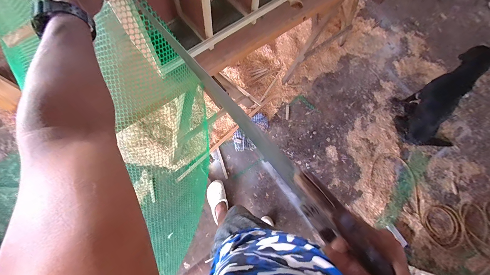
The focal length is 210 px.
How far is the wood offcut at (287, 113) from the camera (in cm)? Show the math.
Endpoints: (287, 104), (287, 119)
Actual size ≈ 12.6 cm
Apparent size = 119 − 104 = 15 px
Distance = focal length × actual size / apparent size = 210 × 12.6 / 15 = 176.4 cm
